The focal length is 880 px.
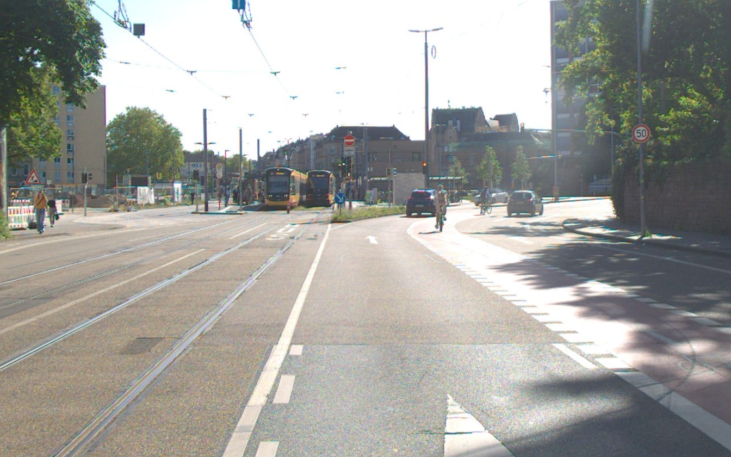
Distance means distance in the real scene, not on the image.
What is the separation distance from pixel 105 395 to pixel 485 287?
8.72 m

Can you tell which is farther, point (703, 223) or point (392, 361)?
point (703, 223)

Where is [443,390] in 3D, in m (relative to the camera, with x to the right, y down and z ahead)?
(0.62, 1.22, 6.98)

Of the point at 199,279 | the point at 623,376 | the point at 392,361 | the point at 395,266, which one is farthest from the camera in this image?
the point at 395,266

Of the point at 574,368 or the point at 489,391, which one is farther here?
the point at 574,368

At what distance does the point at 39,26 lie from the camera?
28.9m

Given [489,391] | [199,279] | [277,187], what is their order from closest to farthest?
[489,391] → [199,279] → [277,187]

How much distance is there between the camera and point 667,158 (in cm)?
3868

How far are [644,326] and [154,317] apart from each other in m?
5.99

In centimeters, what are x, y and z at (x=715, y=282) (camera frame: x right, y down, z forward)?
(605, 90, 1495)

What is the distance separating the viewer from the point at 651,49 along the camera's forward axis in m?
32.4

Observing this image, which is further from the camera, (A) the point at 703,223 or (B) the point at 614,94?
(B) the point at 614,94

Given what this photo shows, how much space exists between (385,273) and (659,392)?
10451 mm

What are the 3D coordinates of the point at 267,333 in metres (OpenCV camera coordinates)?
(-1.07, 1.11, 9.81)

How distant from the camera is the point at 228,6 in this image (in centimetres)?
2044

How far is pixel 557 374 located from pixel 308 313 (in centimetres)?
463

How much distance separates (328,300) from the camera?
12.9m

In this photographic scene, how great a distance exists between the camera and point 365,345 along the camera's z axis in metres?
9.26

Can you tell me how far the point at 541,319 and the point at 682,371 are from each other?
10.6 feet

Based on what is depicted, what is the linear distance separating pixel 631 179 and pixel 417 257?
1966cm

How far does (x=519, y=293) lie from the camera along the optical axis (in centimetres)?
1351

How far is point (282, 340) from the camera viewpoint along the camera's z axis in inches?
371

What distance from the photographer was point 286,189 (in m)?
74.0
